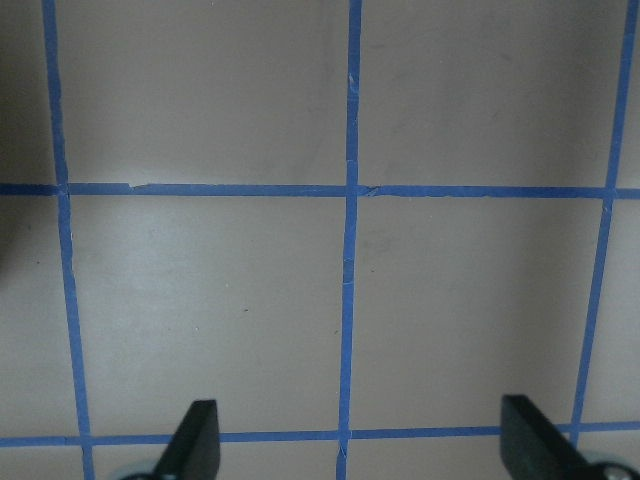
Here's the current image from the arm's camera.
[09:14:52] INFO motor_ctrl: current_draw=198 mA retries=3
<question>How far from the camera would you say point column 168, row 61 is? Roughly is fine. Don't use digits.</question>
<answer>fifteen inches</answer>
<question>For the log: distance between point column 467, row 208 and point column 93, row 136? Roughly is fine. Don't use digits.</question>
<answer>thirteen inches</answer>
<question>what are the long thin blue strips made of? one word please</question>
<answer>tape</answer>
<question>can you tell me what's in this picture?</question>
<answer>a plain greyish-beige surface marked off into a grid with blue tape, with dark gripper fingers poking in at the bottom.</answer>
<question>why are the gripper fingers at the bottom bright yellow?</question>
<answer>they're not yellow, they're dark.</answer>
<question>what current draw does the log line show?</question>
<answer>the log line shows a current draw of 198 mA.</answer>
